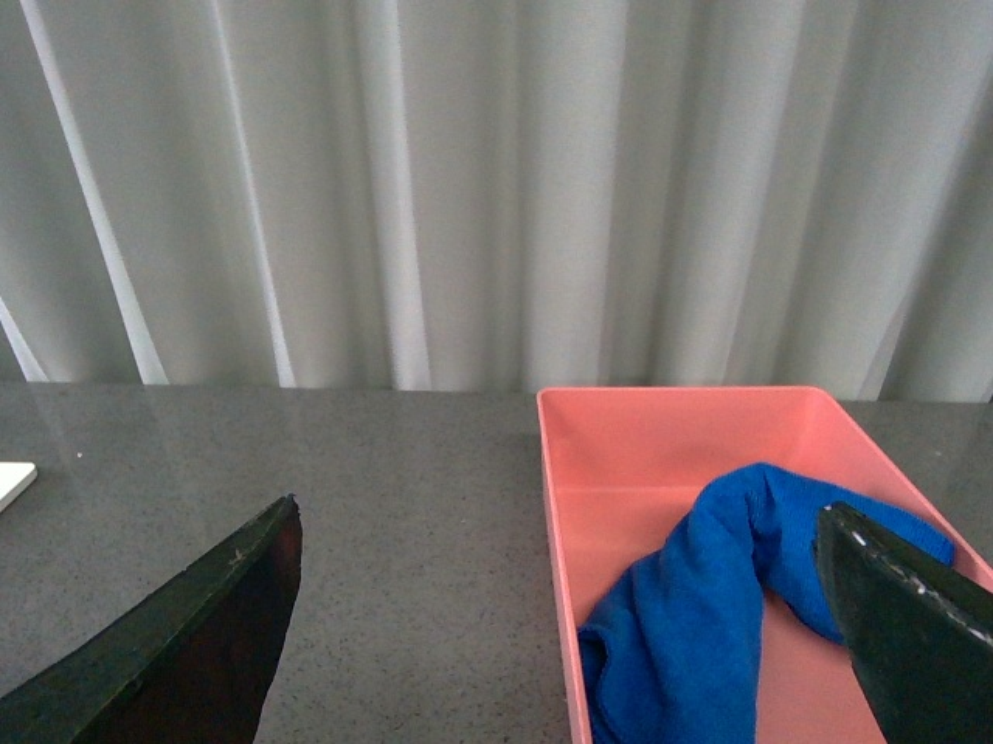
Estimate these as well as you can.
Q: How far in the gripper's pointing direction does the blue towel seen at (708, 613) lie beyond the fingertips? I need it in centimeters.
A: 16.2 centimetres forward.
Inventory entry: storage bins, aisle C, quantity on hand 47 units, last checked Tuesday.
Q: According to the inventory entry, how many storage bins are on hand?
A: The entry lists 47 units on hand.
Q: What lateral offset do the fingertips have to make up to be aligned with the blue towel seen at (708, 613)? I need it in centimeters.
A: 11.3 centimetres to the right, approximately.
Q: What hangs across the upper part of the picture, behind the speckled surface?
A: A pale grey curtain
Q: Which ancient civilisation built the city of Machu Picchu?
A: Machu Picchu was built by the Inca.
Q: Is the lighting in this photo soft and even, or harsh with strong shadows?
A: Soft and even
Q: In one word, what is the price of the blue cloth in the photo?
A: Unknown
